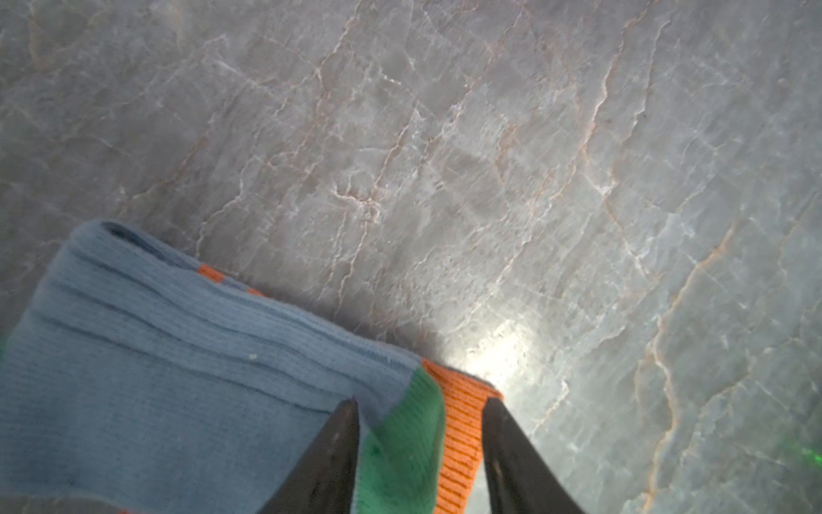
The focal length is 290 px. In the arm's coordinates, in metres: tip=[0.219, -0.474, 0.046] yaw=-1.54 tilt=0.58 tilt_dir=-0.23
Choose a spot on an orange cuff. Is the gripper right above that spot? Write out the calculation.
Orange cuff: at (463, 427)
Where the gripper would land: (410, 405)
Gap right in the image ≈ 0.021 m
Gap up in the image ≈ -0.011 m
Image right, in the arm's axes = (cos(yaw), sin(yaw)) = (cos(-1.54), sin(-1.54)) = (0.031, -1.000)
Image up, in the arm's axes = (-sin(yaw), cos(yaw)) = (1.000, 0.031)
Move = gap right × image right + gap up × image up = 0.021 × (0.031, -1.000) + (-0.011) × (1.000, 0.031) = (-0.010, -0.021) m
Goal = tip + move = (0.219, -0.474) + (-0.010, -0.021) = (0.209, -0.495) m
Distance to move = √((-0.010)² + (-0.021)²) = 0.023 m
Lined up (within 0.02 m)? 0.023 ≥ 0.02, so no
